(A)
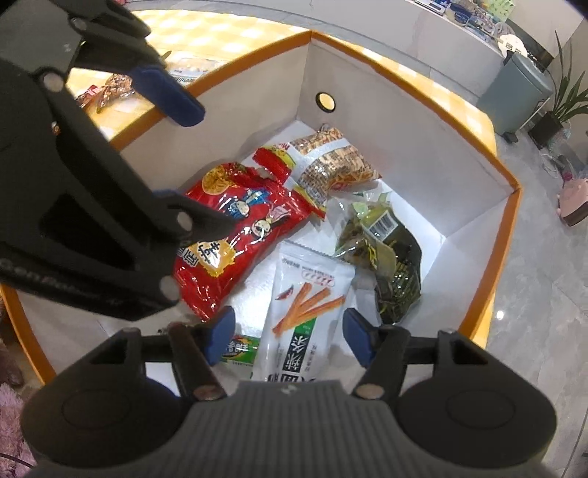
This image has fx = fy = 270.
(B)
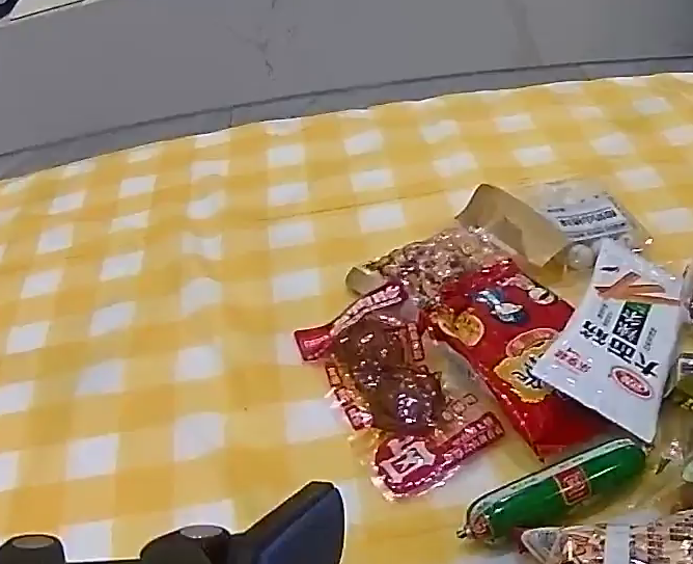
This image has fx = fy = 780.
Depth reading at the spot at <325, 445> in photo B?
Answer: 36.6 cm
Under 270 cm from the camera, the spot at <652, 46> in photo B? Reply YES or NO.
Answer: YES
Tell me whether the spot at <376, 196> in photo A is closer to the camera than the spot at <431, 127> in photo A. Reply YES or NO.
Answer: NO
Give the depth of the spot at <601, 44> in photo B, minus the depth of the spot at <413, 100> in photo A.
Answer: 144.5 cm
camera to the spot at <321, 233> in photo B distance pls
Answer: 50.9 cm
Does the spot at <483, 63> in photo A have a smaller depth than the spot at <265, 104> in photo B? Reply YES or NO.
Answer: YES
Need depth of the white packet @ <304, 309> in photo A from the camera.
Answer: 18.9 cm
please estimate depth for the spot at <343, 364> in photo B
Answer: 39.9 cm
